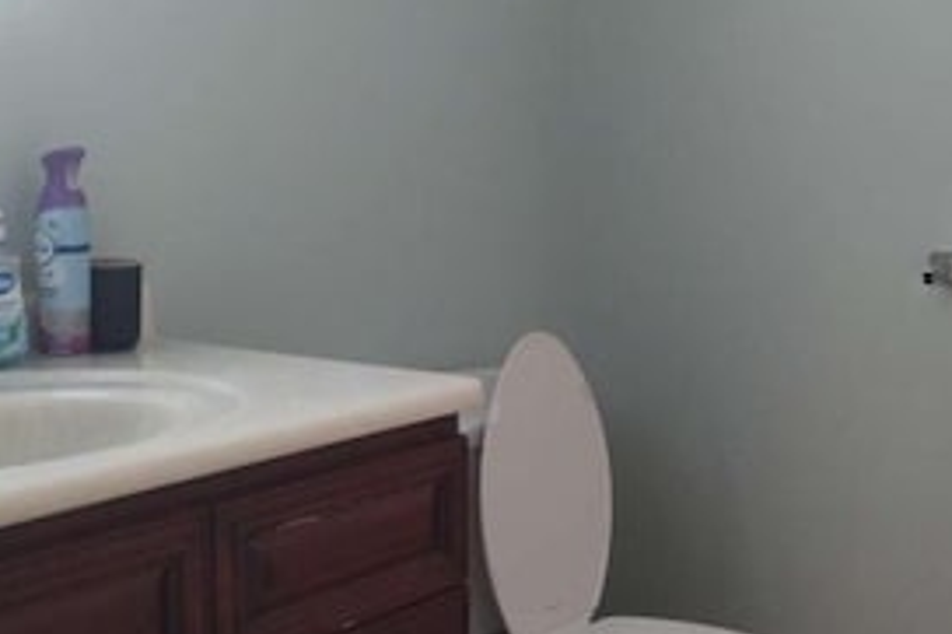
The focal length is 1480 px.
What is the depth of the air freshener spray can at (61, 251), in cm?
175.3
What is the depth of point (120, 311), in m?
1.79
